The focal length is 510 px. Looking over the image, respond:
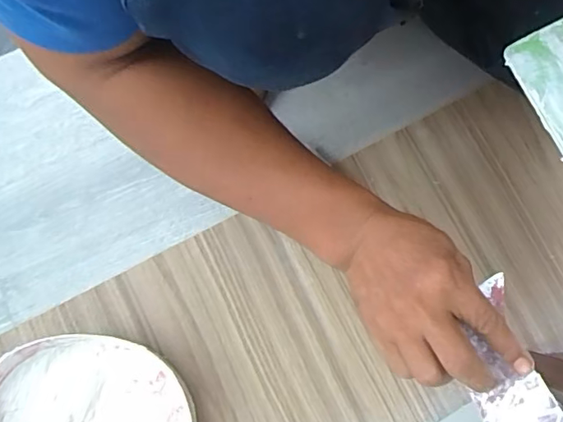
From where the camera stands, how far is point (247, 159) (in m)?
0.366

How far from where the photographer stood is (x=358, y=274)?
1.195 feet

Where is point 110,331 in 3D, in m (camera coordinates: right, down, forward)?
(-0.171, 0.126, 0.582)

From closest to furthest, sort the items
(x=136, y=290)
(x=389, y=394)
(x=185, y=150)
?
(x=185, y=150) < (x=389, y=394) < (x=136, y=290)

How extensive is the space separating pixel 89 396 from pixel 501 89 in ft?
1.830

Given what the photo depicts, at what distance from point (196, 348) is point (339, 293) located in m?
0.161

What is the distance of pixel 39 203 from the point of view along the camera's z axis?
62.1cm

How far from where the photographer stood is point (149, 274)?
0.593 meters

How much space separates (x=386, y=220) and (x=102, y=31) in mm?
216

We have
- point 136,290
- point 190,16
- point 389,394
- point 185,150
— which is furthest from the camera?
point 136,290

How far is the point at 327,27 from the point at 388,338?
0.669 feet

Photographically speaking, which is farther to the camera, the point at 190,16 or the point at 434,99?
the point at 434,99

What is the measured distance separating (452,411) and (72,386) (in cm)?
38.6

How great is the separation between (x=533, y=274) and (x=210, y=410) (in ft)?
1.220

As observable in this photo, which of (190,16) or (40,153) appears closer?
(190,16)

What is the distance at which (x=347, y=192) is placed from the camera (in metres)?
0.369

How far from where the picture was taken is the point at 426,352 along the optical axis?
0.316 meters

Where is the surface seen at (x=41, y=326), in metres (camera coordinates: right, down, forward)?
(-0.242, 0.120, 0.594)

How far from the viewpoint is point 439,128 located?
0.570m

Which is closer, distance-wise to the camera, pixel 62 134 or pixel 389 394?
pixel 389 394

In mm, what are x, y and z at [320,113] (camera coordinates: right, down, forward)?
(50, -113, 590)

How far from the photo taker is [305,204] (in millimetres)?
366

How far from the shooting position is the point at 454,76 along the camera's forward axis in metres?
0.576
